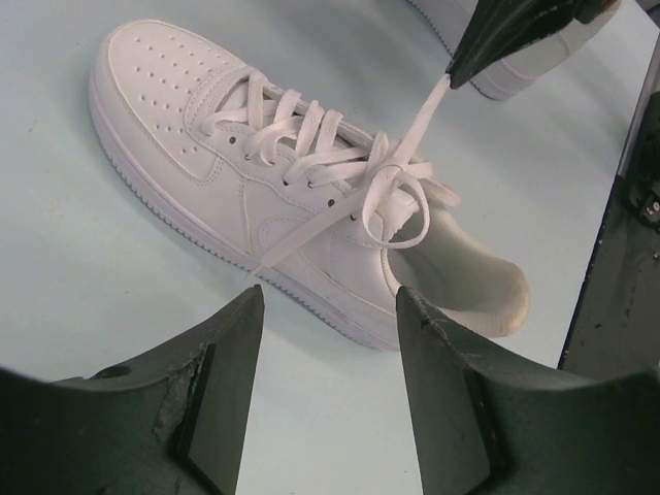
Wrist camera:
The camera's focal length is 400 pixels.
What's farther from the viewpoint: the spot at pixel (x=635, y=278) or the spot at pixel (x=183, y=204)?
The spot at pixel (x=635, y=278), I'd say.
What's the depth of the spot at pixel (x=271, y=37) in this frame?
Its depth is about 31.6 cm.
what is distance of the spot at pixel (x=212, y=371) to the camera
Around 9.0 cm.
